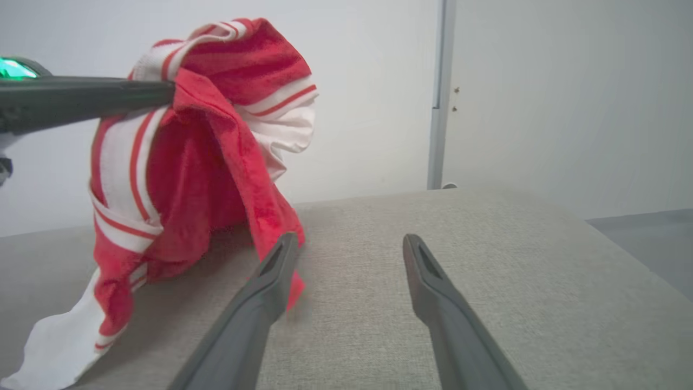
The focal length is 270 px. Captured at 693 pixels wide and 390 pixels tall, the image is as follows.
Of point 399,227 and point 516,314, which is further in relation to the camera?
point 399,227

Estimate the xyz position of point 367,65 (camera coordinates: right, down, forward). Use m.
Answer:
(0.044, -0.238, 0.491)

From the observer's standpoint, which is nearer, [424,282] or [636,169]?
[424,282]

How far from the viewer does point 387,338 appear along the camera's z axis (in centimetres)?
20.6

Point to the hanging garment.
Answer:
(184,168)

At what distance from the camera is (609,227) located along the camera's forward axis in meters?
0.78

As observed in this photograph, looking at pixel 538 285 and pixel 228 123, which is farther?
pixel 538 285

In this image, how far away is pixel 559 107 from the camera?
23.30 inches

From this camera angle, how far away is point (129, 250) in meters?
0.16

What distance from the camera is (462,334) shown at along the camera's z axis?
0.07 meters

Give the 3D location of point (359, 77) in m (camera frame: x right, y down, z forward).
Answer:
(0.028, -0.220, 0.499)

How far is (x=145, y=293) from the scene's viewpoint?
0.27m

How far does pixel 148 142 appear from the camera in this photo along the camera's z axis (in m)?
0.14

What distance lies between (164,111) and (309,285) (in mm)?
187

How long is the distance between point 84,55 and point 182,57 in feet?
1.55

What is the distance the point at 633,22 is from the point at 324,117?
68.4 cm

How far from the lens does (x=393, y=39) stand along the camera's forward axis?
1.562ft

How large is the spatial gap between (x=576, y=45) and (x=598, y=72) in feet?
0.30
